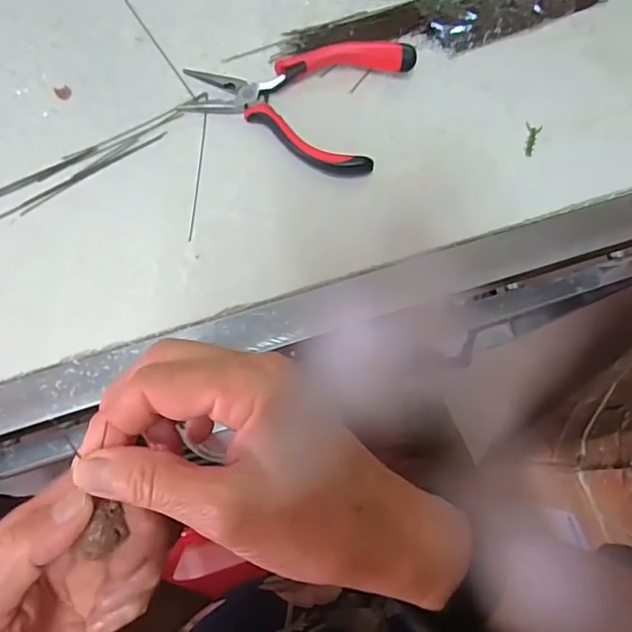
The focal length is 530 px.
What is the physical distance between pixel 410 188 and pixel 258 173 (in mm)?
96

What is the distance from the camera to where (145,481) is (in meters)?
0.18

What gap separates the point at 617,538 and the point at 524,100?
630 millimetres

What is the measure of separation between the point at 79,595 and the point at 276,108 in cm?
28.8

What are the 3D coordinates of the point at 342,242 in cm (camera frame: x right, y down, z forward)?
(1.6, -4.5, 32.7)

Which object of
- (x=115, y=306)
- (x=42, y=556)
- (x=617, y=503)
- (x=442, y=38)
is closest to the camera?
(x=42, y=556)

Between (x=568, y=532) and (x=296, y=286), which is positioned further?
(x=568, y=532)

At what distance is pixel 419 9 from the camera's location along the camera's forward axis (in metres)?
0.36

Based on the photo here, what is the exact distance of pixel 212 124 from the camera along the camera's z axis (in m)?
0.34

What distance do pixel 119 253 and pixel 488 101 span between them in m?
0.26

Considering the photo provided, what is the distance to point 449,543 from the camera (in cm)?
18.8

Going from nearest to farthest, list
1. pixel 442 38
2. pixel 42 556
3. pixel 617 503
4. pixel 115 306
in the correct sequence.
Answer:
1. pixel 42 556
2. pixel 115 306
3. pixel 442 38
4. pixel 617 503

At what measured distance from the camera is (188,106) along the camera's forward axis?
1.120ft

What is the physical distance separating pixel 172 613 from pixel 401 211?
0.42 metres

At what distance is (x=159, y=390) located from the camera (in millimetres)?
184

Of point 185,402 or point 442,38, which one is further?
point 442,38

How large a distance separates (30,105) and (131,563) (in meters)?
0.29

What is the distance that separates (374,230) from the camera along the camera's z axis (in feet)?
1.08

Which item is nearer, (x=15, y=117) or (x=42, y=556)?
(x=42, y=556)

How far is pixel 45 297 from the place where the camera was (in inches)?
12.27

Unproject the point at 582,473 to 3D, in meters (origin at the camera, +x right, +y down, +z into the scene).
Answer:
(0.374, 0.223, 0.742)

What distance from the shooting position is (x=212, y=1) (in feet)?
1.18

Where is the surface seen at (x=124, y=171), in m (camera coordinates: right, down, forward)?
(-0.121, -0.090, 0.333)
